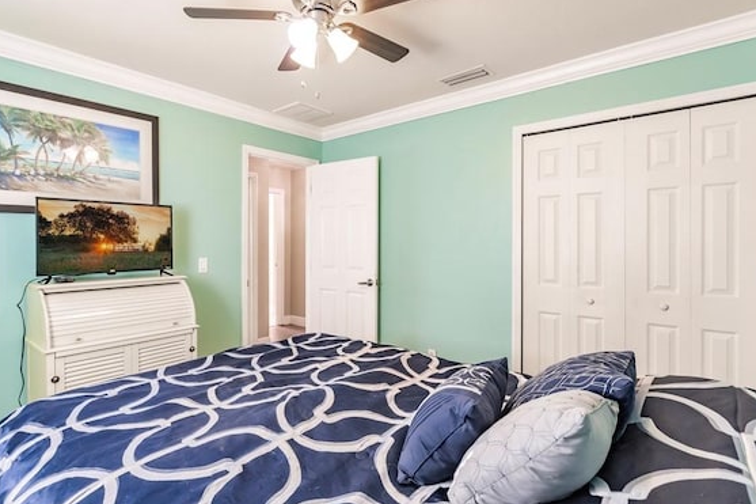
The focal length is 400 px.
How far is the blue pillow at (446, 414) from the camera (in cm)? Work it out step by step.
Endpoints: (504, 357), (402, 484)
Real span: about 42.2 cm
Span in pixels = sqrt((504 - 402)^2 + (484 - 357)^2) = 163 px
Depth = focal length * real span / span in pixels = 400 * 42.2 / 163 = 103.6 cm
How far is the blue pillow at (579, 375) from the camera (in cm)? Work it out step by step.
Endpoints: (507, 402), (635, 401)
Real span: about 38.1 cm
Span in pixels = sqrt((635 - 507)^2 + (402 - 401)^2) = 128 px
Depth = focal length * real span / span in pixels = 400 * 38.1 / 128 = 119.1 cm
